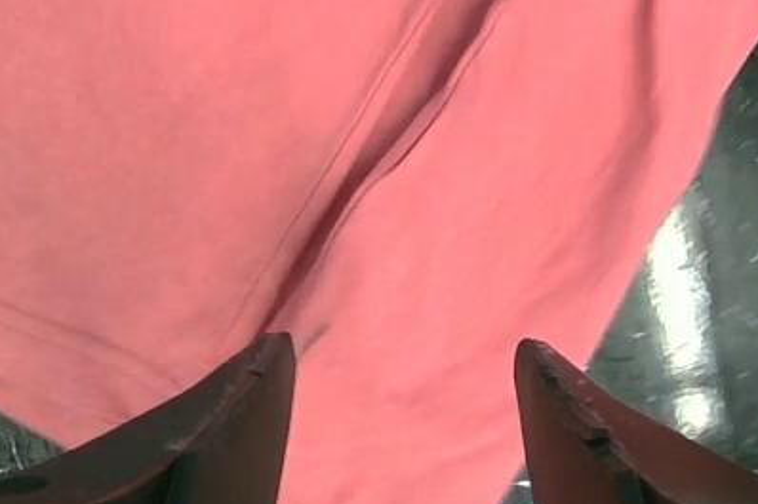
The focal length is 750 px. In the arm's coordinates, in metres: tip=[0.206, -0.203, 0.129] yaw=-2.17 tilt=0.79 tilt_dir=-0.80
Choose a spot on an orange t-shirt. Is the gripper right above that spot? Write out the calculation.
Orange t-shirt: pixel (362, 77)
Where the gripper would land: (344, 290)
Offset right in the image ≈ 0.006 m
Offset up in the image ≈ 0.072 m
Image right, in the arm's axes = (cos(yaw), sin(yaw)) = (cos(-2.17), sin(-2.17)) = (-0.564, -0.826)
Image up, in the arm's axes = (-sin(yaw), cos(yaw)) = (0.826, -0.564)
Move = offset right · image right + offset up · image up = 0.006 · (-0.564, -0.826) + 0.072 · (0.826, -0.564) = (0.056, -0.046) m
Target = tip + move = (0.206, -0.203) + (0.056, -0.046) = (0.262, -0.249) m
Length of the move = √(0.056² + (-0.046)²) = 0.072 m
Lined up (within 0.02 m)? 0.072 ≥ 0.02, so no
